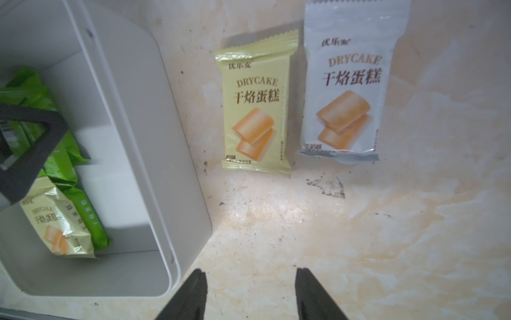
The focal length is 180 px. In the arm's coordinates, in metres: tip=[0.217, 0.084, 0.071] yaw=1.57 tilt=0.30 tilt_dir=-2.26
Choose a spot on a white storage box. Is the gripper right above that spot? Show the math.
White storage box: pixel (94, 57)
Spot straight below the gripper: (270, 210)
Gap right in the image ≈ -0.077 m
Gap up in the image ≈ 0.098 m
Image right, in the arm's axes = (cos(yaw), sin(yaw)) = (cos(1.57), sin(1.57)) = (0.001, 1.000)
Image up, in the arm's axes = (-sin(yaw), cos(yaw)) = (-1.000, 0.001)
Move = gap right × image right + gap up × image up = -0.077 × (0.001, 1.000) + 0.098 × (-1.000, 0.001) = (-0.098, -0.077) m
New position = tip + move = (0.217, 0.084) + (-0.098, -0.077) = (0.119, 0.007) m
Length of the move = √((-0.098)² + (-0.077)²) = 0.125 m
Lined up (within 0.02 m)? 0.125 ≥ 0.02, so no
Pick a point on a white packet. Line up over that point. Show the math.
White packet: pixel (352, 31)
Spot straight below the gripper: (270, 210)
Gap right in the image ≈ 0.045 m
Gap up in the image ≈ 0.116 m
Image right, in the arm's axes = (cos(yaw), sin(yaw)) = (cos(1.57), sin(1.57)) = (0.001, 1.000)
Image up, in the arm's axes = (-sin(yaw), cos(yaw)) = (-1.000, 0.001)
Move = gap right × image right + gap up × image up = 0.045 × (0.001, 1.000) + 0.116 × (-1.000, 0.001) = (-0.116, 0.045) m
New position = tip + move = (0.217, 0.084) + (-0.116, 0.045) = (0.101, 0.129) m
Length of the move = √((-0.116)² + 0.045²) = 0.124 m
Lined up before moving (within 0.02 m)? 0.124 ≥ 0.02, so no
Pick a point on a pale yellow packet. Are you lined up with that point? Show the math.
Pale yellow packet: pixel (50, 211)
Spot straight below the gripper: (270, 210)
Gap right in the image ≈ -0.198 m
Gap up in the image ≈ -0.007 m
Image right, in the arm's axes = (cos(yaw), sin(yaw)) = (cos(1.57), sin(1.57)) = (0.001, 1.000)
Image up, in the arm's axes = (-sin(yaw), cos(yaw)) = (-1.000, 0.001)
Move = gap right × image right + gap up × image up = -0.198 × (0.001, 1.000) + (-0.007) × (-1.000, 0.001) = (0.007, -0.198) m
New position = tip + move = (0.217, 0.084) + (0.007, -0.198) = (0.224, -0.114) m
Length of the move = √(0.007² + (-0.198)²) = 0.198 m
Lined up (within 0.02 m)? 0.198 ≥ 0.02, so no
